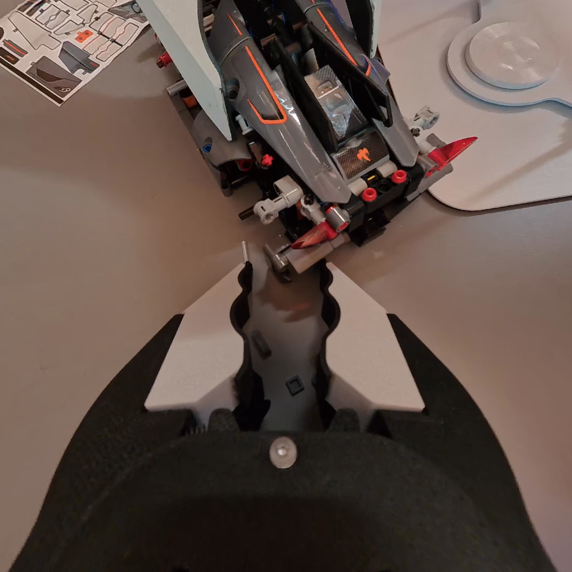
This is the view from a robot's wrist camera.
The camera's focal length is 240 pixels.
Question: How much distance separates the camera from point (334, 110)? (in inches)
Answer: 4.0 in

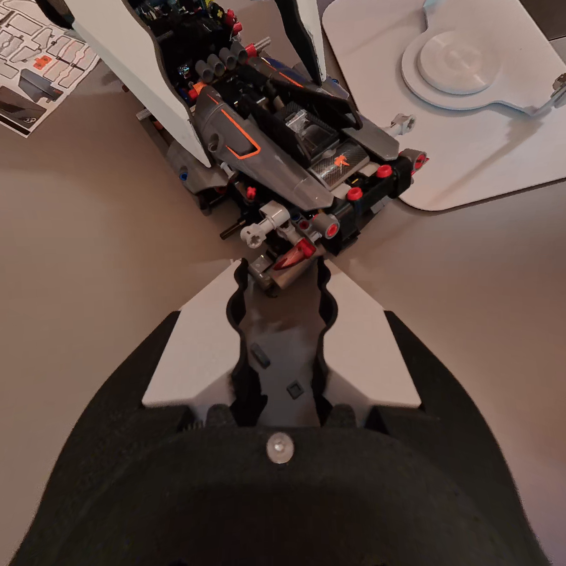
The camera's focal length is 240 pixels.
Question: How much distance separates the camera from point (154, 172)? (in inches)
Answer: 7.5 in

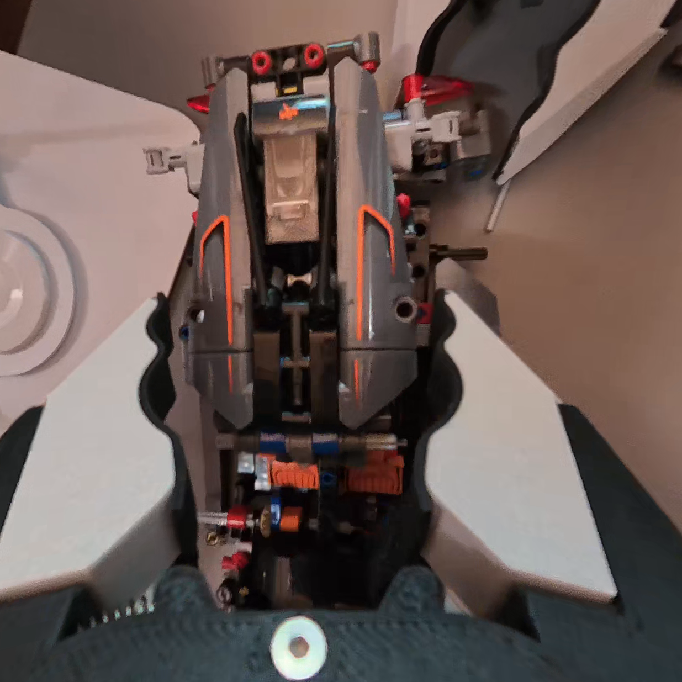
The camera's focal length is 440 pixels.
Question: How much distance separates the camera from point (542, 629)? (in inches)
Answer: 2.2 in

